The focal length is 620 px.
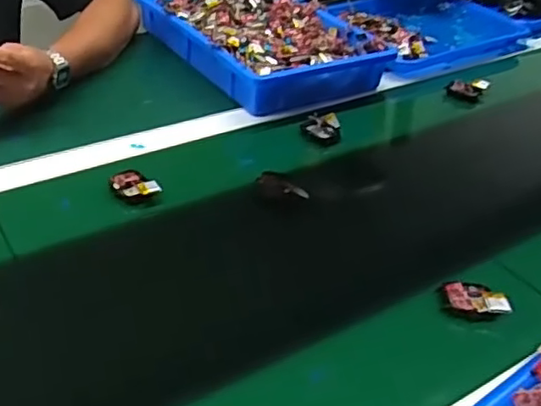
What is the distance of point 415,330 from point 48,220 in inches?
14.20

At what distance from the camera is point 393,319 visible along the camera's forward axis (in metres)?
0.571

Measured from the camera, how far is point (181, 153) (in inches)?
27.98

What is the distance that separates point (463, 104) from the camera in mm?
929

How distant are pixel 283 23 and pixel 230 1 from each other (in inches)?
4.31

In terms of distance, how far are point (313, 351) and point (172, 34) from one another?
0.556 metres

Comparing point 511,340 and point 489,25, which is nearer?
point 511,340

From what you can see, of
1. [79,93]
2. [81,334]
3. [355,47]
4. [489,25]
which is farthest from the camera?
[489,25]

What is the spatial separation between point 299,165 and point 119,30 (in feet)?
1.178

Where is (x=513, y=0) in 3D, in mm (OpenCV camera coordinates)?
(453, -384, 1211)

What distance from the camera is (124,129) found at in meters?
0.760

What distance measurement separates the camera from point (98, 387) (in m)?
0.707

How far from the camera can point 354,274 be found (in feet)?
4.443

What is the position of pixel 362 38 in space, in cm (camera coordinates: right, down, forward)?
(13.1, -23.7, 89.9)

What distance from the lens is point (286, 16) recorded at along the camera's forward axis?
38.01 inches

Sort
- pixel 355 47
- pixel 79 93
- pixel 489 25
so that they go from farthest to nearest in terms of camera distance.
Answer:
pixel 489 25
pixel 355 47
pixel 79 93

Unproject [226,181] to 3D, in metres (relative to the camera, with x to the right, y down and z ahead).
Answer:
(-0.048, -0.023, 0.672)

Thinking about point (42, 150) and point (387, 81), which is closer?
point (42, 150)

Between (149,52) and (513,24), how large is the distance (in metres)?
0.650

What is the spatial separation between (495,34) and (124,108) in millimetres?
677

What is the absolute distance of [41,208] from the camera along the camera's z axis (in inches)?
23.98

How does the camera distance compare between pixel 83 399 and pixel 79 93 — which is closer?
pixel 83 399

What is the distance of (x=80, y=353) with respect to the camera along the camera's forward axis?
2.309 ft
